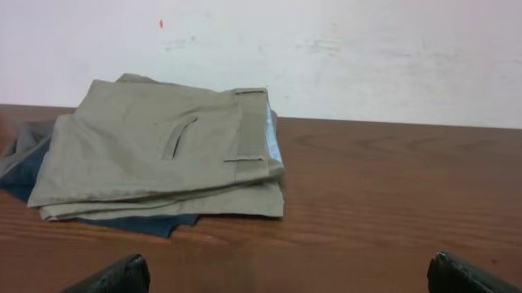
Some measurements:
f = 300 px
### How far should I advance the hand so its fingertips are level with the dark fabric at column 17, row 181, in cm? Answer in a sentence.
The forward offset of the dark fabric at column 17, row 181 from the gripper's fingertips along the tool axis is 24.3cm.

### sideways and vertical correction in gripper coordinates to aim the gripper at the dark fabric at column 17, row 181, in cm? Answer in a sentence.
In the tool frame, pointing the fingers straight at the dark fabric at column 17, row 181 calls for a shift of 33.5cm to the left and 10.5cm down.

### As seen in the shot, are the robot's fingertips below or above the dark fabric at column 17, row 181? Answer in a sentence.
The robot's fingertips appear below the dark fabric at column 17, row 181 in the shot.

